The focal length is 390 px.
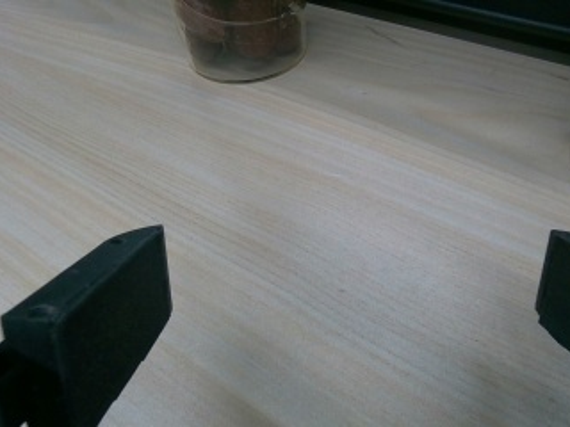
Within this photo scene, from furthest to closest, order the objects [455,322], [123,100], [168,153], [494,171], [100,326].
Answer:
[123,100], [168,153], [494,171], [455,322], [100,326]

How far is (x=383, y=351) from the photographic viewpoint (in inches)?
4.36

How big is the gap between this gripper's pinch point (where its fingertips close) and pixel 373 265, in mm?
23

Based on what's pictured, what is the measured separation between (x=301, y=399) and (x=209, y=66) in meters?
0.16

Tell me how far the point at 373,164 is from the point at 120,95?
0.14 m

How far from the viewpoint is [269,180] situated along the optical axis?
15.7 centimetres

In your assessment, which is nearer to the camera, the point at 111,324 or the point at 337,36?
the point at 111,324

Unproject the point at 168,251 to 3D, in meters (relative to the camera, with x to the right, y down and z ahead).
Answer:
(-0.041, 0.014, 0.141)

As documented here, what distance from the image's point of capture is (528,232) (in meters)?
0.13

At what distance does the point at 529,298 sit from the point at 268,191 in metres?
0.10

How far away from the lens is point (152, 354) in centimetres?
11.8

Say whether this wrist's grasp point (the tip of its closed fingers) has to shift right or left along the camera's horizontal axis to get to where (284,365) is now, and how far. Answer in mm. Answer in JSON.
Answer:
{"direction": "left", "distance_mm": 18}

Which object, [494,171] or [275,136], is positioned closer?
[494,171]

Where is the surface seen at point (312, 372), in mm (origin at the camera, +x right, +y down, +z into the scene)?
(8, 45, 110)

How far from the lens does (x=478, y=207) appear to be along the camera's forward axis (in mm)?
138

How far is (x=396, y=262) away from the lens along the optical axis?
0.420 feet

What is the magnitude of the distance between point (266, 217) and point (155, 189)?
0.05 m

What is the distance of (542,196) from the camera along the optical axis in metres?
0.14

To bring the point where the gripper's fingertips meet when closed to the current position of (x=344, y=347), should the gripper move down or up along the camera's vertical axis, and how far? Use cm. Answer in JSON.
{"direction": "down", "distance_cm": 3.3}

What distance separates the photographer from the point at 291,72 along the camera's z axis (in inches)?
7.96

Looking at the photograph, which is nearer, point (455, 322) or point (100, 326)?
point (100, 326)

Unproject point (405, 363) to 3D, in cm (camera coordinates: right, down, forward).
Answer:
(3.4, 4.3, 10.8)

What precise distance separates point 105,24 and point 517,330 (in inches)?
10.99

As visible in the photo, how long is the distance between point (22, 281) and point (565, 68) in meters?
0.25

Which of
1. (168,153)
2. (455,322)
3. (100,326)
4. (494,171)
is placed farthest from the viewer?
(168,153)

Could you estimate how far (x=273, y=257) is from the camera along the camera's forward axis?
13.5 cm

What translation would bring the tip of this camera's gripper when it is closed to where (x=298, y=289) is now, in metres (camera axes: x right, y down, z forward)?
(-0.014, 0.018, 0.015)
